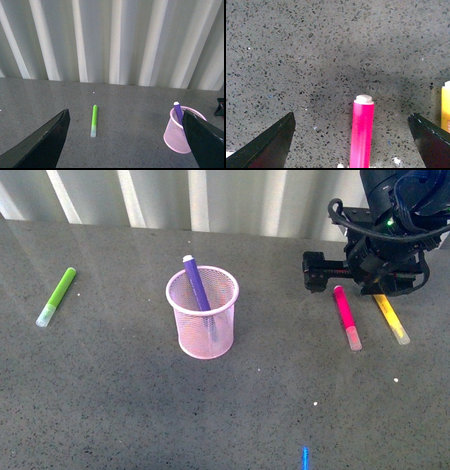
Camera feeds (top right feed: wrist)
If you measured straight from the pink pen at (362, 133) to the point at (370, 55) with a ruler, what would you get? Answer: The distance is about 60 mm.
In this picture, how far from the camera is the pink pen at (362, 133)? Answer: 101 mm.
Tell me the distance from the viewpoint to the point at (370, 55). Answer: Close to 110 mm.
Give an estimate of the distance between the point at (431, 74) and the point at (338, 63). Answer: They're about 73 mm apart.
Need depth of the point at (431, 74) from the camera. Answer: About 108 mm from the camera.
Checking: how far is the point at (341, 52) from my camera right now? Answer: Roughly 111 mm from the viewpoint.
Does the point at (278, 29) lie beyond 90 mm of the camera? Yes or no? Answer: Yes.
